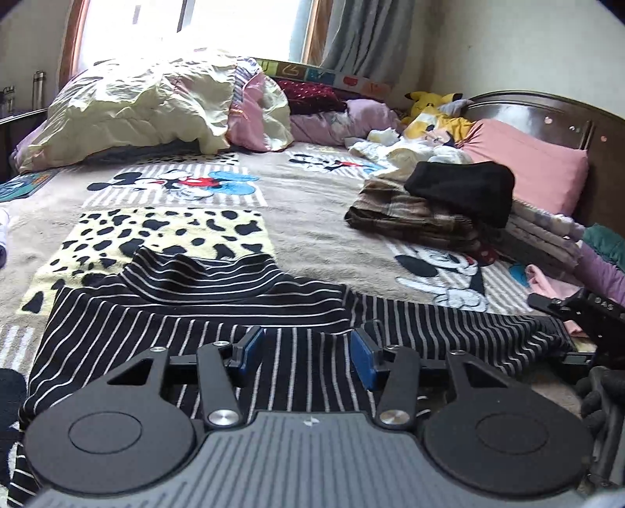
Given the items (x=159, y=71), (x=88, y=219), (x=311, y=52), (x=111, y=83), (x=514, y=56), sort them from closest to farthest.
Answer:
(x=88, y=219), (x=111, y=83), (x=159, y=71), (x=514, y=56), (x=311, y=52)

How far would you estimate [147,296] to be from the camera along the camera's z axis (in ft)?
0.758

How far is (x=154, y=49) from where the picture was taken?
1.096 m

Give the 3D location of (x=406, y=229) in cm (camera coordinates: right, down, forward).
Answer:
(15.8, -5.7, 45.6)

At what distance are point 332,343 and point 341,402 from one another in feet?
0.185

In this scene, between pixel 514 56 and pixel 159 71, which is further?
pixel 514 56

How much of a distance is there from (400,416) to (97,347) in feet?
0.708

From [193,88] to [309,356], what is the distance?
3.146 ft

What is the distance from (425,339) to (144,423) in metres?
0.247

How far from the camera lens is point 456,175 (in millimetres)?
512

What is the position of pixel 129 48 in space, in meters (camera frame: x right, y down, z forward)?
(-1.017, -1.214, 1.055)

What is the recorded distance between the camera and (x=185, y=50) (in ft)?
3.342

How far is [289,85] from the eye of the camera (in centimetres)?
125.9

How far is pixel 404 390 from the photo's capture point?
72 millimetres

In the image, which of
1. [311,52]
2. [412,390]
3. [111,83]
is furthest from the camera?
[311,52]

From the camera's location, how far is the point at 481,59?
1101 millimetres

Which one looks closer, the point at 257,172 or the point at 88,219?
the point at 88,219

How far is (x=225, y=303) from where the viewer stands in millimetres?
249

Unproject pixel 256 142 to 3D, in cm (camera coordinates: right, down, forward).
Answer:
(-18.5, -42.2, 93.6)

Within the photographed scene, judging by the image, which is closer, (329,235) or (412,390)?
(412,390)

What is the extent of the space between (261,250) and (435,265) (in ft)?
0.831

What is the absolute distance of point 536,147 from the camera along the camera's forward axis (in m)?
0.770

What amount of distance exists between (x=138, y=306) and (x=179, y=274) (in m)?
0.051
